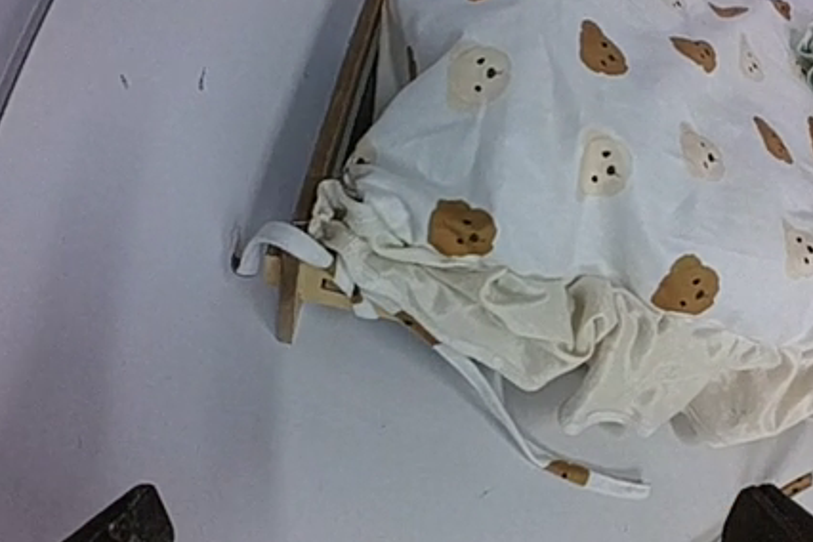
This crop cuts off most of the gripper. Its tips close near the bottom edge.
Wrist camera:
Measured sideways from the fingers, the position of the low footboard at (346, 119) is 6 cm to the left.
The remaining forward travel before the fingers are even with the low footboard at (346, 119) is 27 cm.
